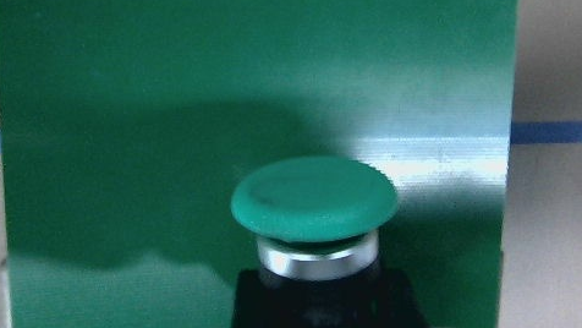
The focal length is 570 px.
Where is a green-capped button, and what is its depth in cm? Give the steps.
Position in the image: (322, 198)
Edge pixels: (232, 199), (396, 199)
Apparent span = 396 − 232 = 164 px
Real span ≈ 4.1 cm
Distance from the camera = focal length × real span / apparent span = 570 × 4.1 / 164 = 14.2 cm
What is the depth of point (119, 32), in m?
0.152
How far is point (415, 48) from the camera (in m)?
0.166
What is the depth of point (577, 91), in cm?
26.0
